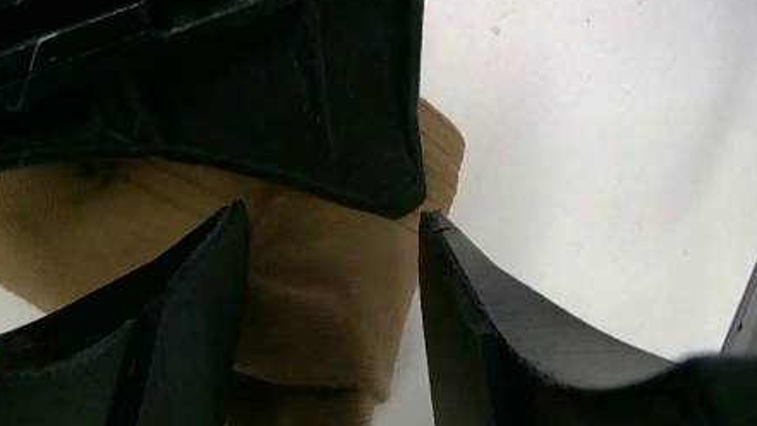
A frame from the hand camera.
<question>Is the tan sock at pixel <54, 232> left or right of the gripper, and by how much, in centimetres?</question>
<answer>left by 6.7 centimetres</answer>
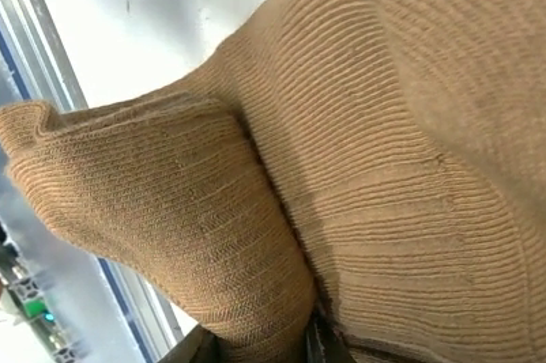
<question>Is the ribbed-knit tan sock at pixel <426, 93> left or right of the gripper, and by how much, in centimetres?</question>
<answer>right by 2.5 centimetres</answer>
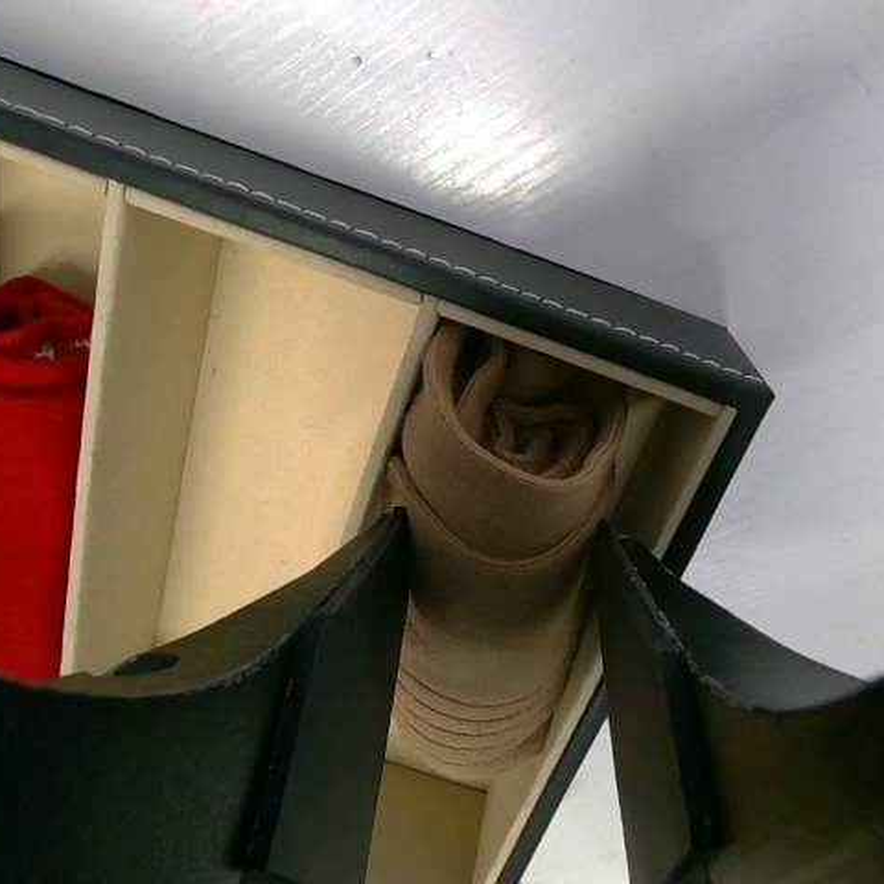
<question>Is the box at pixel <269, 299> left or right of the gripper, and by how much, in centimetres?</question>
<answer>left by 5.9 centimetres</answer>
